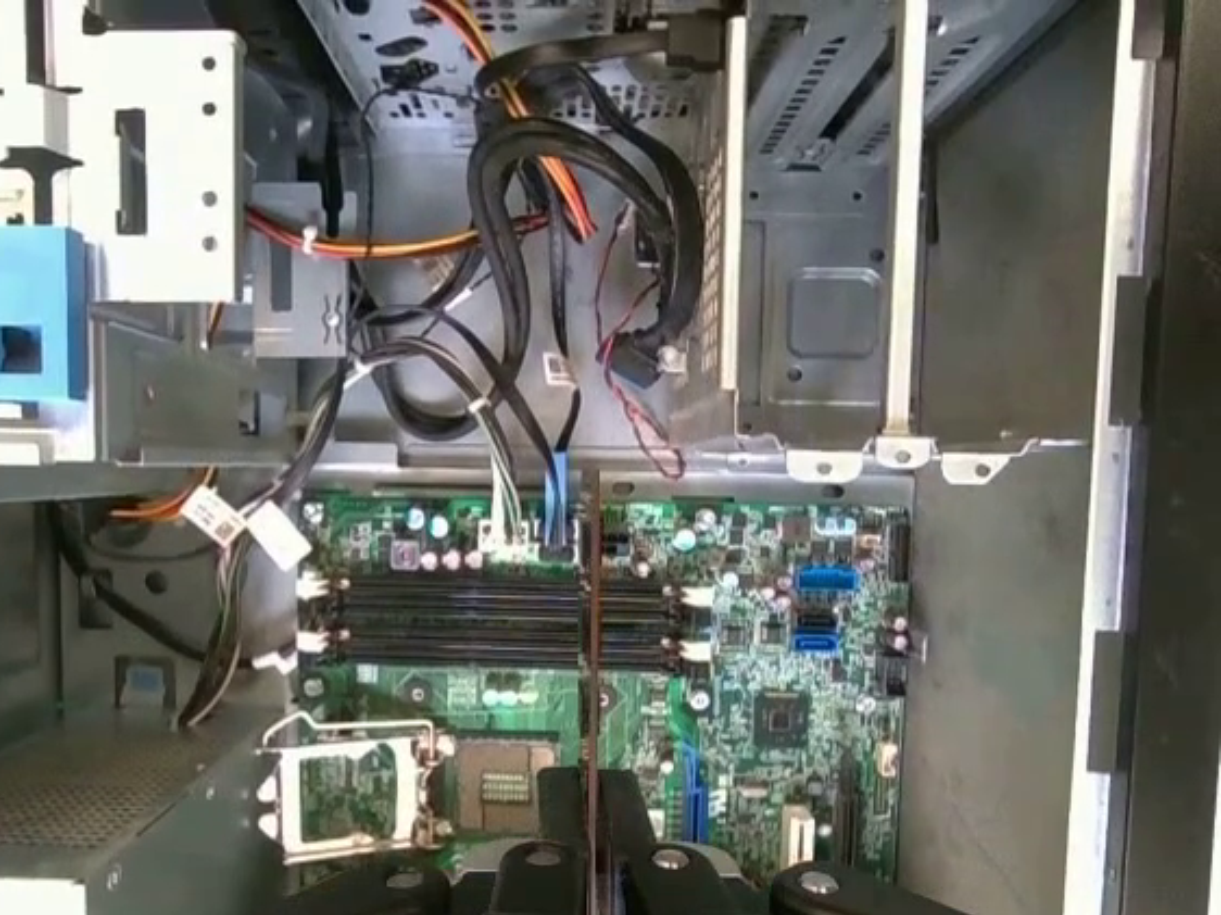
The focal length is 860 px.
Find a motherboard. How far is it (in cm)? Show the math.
Pixel: (754, 629)
Edge pixels: (306, 670), (903, 698)
Span in the image = √((903 − 306)² + (698 − 670)²) = 598 px
Real span ≈ 24.0 cm
Distance from the camera = focal length × real span / span in the image = 860 × 24.0 / 598 = 34.5 cm
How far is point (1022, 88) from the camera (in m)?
0.246
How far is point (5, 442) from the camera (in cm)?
19.7
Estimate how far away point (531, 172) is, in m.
0.318
